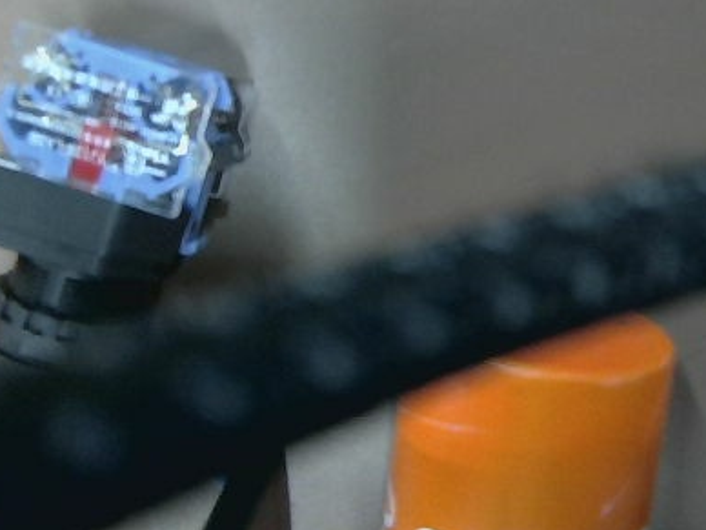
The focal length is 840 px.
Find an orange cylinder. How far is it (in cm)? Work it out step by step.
Position in the image: (524, 456)
Edges: (393, 456), (657, 456)
Size in the image = 657 - 393 = 264 px
Real size ≈ 4.3 cm
Distance = focal length × real size / size in the image = 840 × 4.3 / 264 = 13.7 cm
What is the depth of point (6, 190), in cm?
13.5
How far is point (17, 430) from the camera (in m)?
0.14
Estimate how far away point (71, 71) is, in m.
0.14
